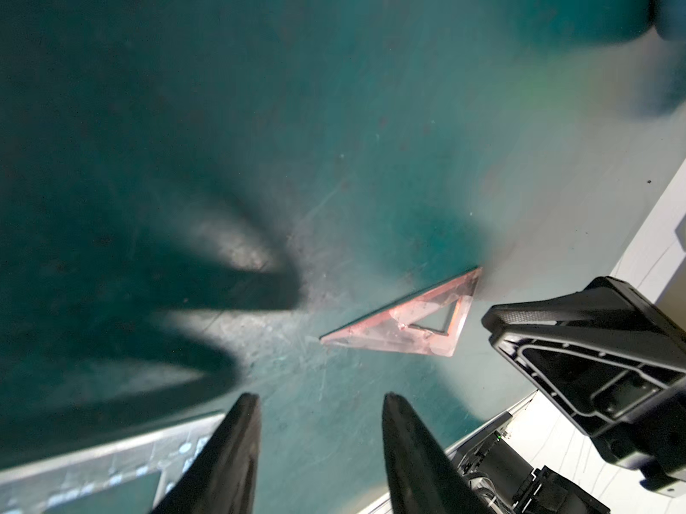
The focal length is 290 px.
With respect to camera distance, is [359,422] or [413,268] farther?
[359,422]

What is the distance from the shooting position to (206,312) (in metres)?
0.078

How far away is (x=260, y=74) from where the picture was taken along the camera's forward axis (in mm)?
61

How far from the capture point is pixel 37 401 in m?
0.061

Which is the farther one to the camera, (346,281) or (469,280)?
(469,280)

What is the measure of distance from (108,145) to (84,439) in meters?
0.072

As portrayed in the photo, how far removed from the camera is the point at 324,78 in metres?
0.071

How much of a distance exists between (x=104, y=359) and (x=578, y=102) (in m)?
0.238

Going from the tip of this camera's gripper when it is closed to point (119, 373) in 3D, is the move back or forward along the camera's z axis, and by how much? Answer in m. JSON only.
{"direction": "back", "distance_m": 0.026}

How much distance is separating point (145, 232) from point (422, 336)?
153 mm

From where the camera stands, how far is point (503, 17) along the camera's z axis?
0.332 ft

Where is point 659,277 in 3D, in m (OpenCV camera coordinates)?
(0.576, 0.034, 0.568)

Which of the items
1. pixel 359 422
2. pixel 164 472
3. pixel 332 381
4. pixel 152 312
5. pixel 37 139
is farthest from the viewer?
pixel 359 422

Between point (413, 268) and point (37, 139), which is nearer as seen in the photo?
point (37, 139)

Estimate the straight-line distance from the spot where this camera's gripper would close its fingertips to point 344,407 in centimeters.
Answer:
6.2

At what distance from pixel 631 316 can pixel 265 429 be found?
0.686 ft

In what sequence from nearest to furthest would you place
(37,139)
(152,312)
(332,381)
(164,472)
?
1. (37,139)
2. (152,312)
3. (164,472)
4. (332,381)

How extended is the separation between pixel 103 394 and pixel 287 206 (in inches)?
2.57

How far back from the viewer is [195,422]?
0.093m

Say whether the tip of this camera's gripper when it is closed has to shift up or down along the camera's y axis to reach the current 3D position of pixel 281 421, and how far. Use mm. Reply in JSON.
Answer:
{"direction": "down", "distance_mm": 18}

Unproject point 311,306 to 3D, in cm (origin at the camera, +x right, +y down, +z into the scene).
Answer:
(-1.2, 1.7, 10.4)

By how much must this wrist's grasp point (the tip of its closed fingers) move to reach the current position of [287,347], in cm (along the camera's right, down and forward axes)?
(-1.4, -1.7, 0.9)

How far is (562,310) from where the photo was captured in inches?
7.00

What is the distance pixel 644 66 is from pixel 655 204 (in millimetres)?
509

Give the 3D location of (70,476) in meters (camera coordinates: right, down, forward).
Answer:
(-0.074, 0.056, 0.074)

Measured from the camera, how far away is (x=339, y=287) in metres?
0.109

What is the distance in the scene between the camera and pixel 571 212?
253 mm
